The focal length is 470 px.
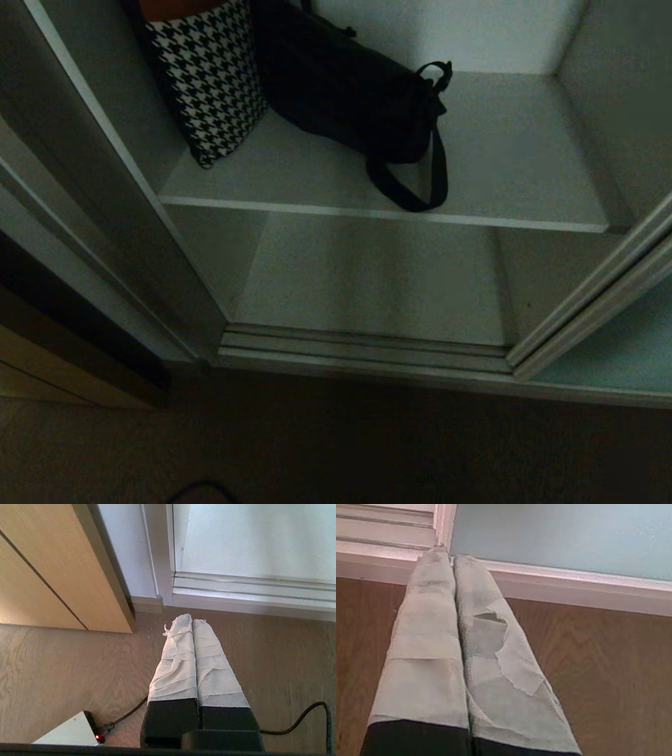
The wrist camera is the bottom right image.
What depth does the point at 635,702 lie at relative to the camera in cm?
74.2

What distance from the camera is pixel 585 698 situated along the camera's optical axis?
2.390ft

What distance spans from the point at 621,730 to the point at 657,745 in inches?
2.00

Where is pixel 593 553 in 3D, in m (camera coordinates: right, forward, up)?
(0.116, 0.673, 0.106)

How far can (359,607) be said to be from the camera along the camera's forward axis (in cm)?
72.0

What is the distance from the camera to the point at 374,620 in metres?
0.72

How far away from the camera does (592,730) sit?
0.71 metres

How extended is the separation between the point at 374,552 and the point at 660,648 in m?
0.46

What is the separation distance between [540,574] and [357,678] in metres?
0.32

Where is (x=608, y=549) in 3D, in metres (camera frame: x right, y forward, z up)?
(0.134, 0.665, 0.110)

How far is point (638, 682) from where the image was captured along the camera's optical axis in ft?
2.48

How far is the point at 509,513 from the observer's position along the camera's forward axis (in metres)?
0.59

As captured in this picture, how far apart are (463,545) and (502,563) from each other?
0.08 m

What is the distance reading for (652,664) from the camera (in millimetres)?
772

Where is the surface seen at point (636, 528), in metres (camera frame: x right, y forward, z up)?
(0.159, 0.618, 0.127)

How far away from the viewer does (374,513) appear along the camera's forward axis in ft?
2.32
